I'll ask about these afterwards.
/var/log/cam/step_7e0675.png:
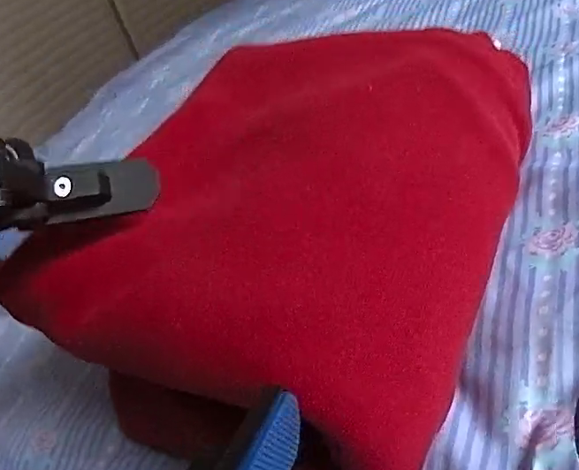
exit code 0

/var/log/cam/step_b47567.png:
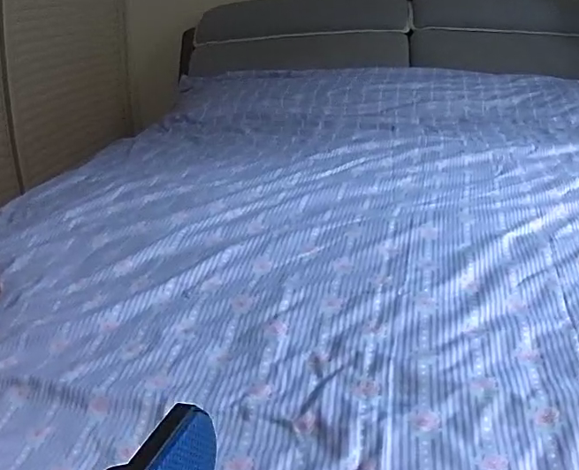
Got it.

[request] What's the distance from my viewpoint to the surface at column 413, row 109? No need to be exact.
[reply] 1.51m
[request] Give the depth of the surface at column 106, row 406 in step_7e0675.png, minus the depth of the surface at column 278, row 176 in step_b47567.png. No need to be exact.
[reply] -0.75m
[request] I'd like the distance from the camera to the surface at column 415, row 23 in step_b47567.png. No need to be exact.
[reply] 2.00m
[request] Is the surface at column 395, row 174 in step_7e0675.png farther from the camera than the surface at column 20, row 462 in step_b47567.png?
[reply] No
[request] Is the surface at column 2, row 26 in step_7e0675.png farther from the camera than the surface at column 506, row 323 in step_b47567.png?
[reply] Yes
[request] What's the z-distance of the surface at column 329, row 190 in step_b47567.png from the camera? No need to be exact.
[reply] 0.91m
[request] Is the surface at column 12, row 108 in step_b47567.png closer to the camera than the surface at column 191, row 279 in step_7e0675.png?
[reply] No
